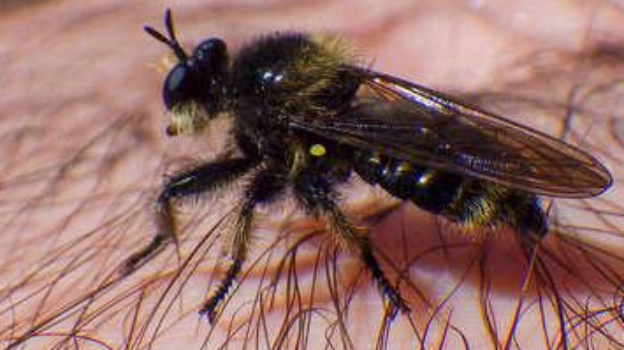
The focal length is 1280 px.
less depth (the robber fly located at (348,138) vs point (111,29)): The robber fly located at (348,138).
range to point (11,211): 5.5cm.
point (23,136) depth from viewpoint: 6.2cm.
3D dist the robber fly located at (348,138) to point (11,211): 1.5cm.
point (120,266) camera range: 5.0cm.
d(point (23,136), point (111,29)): 1.3cm.
